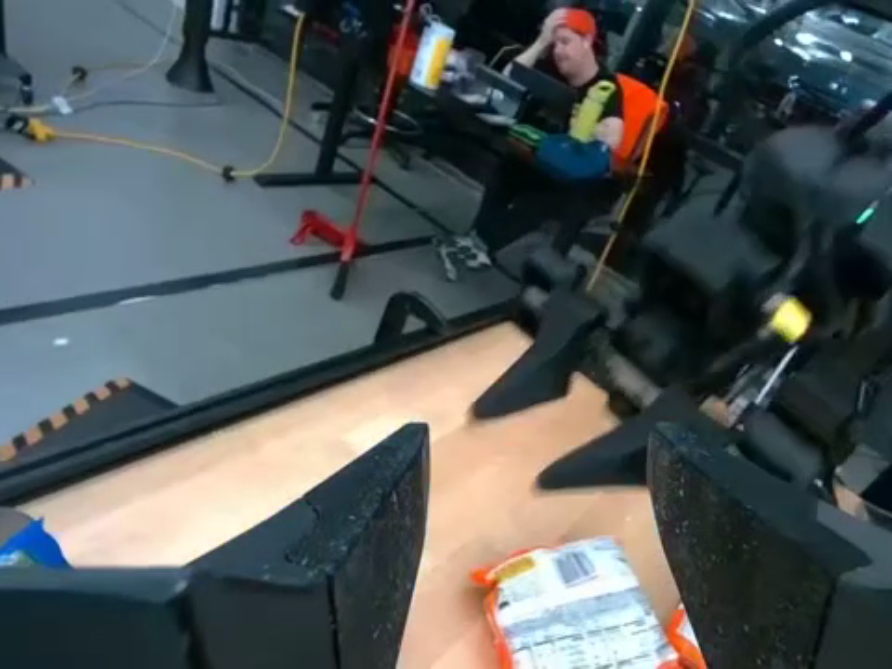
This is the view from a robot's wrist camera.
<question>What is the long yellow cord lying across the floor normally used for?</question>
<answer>Carrying electrical power</answer>
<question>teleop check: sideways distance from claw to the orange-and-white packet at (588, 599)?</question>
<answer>right: 6.3 cm</answer>
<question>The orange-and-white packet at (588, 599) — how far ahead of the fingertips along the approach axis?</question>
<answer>23.3 cm</answer>
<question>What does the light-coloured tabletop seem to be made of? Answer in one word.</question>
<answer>Wood</answer>
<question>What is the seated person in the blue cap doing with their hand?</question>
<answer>The cap is orange-red, not blue, and the person is holding a hand to their head.</answer>
